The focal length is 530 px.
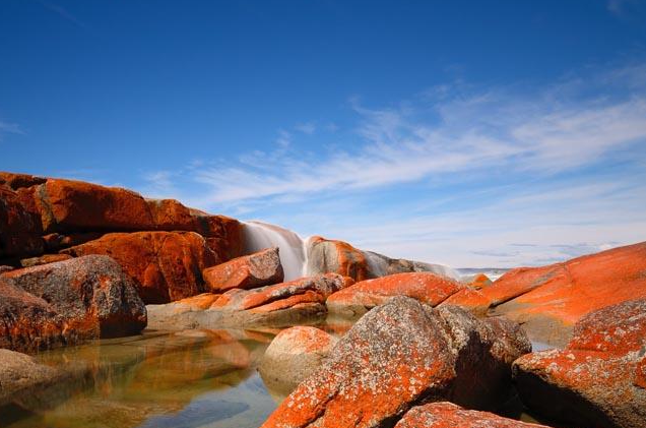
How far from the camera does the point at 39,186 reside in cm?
1700

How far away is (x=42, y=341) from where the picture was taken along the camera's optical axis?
1075 cm

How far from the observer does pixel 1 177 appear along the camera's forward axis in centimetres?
1633

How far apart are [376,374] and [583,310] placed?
8987 millimetres

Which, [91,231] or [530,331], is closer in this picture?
[530,331]

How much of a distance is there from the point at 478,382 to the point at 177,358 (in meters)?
7.45

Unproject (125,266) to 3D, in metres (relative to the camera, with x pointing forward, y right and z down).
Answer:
(17.52, -6.73, 1.86)

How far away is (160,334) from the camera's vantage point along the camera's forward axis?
1414 cm

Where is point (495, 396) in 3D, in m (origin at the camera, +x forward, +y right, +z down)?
(6.06, 2.01, 2.17)

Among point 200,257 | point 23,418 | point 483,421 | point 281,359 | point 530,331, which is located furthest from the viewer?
point 200,257

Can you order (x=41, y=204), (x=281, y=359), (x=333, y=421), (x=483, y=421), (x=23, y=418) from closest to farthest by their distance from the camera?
(x=483, y=421) < (x=333, y=421) < (x=23, y=418) < (x=281, y=359) < (x=41, y=204)

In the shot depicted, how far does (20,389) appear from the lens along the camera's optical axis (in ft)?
24.9

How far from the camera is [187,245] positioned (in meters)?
19.9

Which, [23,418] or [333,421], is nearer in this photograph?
[333,421]

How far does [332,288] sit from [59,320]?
446 inches

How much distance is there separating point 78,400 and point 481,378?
19.3 feet

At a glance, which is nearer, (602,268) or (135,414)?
(135,414)

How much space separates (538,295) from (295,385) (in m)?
8.34

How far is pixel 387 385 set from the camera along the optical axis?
14.5 ft

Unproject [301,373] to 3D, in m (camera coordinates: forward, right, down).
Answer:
(8.78, -0.39, 2.77)

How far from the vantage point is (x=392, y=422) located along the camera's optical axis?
4.26 m

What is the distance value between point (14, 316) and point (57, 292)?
163 cm

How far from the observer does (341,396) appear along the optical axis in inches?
175
